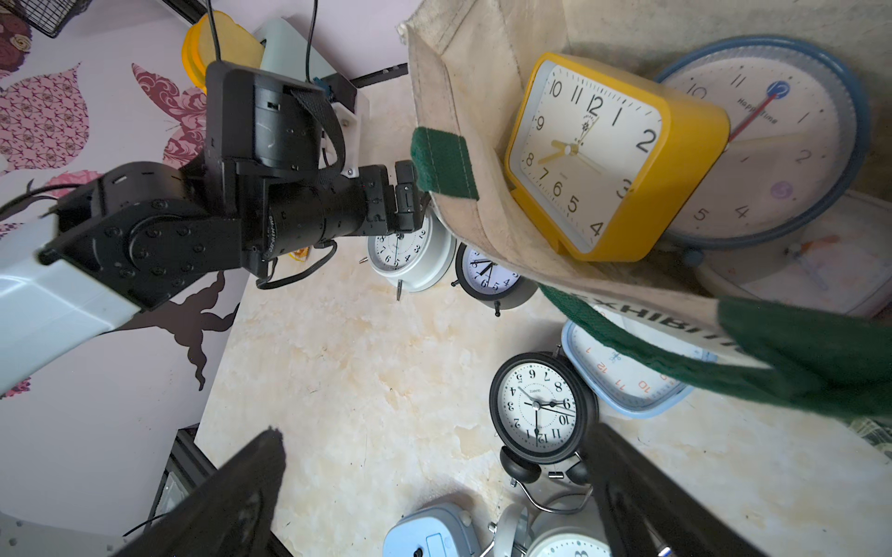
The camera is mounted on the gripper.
Query: Which way would a fan aimed from the yellow clock at (614, 147) at the blue-rimmed round clock at (791, 97) push the air, right or left as seen by the camera?
Result: right
Query: After spinning the image a half circle, would the yellow clock at (614, 147) lie right or left of centre?
Result: left
Query: Hooking the blue-rimmed round clock at (791, 97) and towing it leftward across the picture would take it which way, toward the centre or away from the centre?
Result: toward the centre
